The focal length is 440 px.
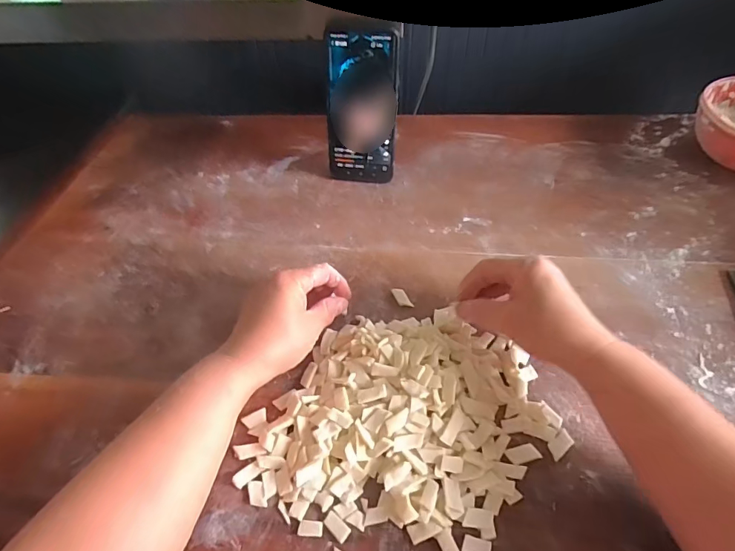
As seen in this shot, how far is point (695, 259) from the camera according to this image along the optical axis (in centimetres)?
45.7

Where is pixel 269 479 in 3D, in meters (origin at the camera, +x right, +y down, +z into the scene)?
(-0.073, 0.153, 0.329)

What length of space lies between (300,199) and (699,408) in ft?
1.413

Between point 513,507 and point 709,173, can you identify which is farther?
point 709,173

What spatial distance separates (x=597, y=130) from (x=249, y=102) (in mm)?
626

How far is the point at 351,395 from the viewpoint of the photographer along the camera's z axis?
13.72 inches

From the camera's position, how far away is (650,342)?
0.395 meters

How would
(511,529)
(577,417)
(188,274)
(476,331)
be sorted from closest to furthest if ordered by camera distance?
(511,529) → (577,417) → (476,331) → (188,274)

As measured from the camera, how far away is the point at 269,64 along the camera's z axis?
81.5 cm

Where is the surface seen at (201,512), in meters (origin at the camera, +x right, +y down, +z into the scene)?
(-0.119, 0.170, 0.314)

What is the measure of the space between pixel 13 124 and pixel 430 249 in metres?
0.717

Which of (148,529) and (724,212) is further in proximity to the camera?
(724,212)

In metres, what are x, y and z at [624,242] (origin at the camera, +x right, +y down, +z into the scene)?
(0.280, -0.036, 0.474)

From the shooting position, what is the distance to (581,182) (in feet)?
1.770

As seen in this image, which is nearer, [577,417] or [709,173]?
[577,417]

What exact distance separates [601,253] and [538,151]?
7.42 inches

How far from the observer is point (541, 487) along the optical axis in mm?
322

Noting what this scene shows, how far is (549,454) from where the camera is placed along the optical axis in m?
0.335

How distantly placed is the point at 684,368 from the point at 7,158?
0.950 metres

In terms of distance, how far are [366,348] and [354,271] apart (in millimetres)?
107

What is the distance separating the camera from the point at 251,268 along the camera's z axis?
1.551ft

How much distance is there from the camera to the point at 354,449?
1.076 ft

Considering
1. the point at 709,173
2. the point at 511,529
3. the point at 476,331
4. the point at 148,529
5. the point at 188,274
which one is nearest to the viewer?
the point at 148,529
